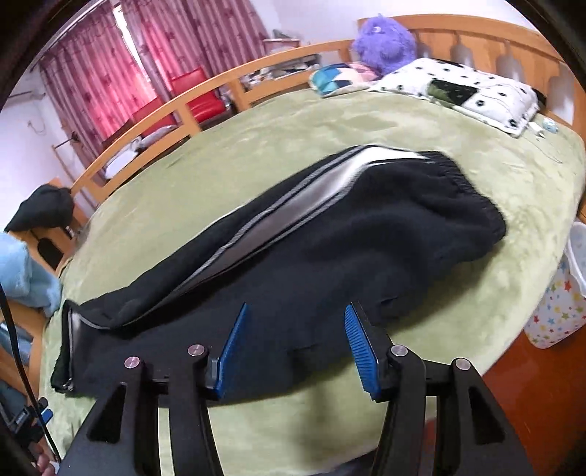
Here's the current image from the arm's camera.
Of the spot at pixel (486, 249) and the spot at pixel (315, 74), the one with the larger depth is the spot at pixel (315, 74).
The camera sees the spot at pixel (468, 350) at a depth of 5.8 inches.
The spot at pixel (431, 298) has a depth from the camera of 7.6 inches.
The z-distance from the camera to the spot at pixel (267, 357) is 6.9 inches.
The range from the camera to the spot at pixel (167, 119) is 63.5 inches.
The spot at pixel (431, 325) sits 6.9 inches from the camera.
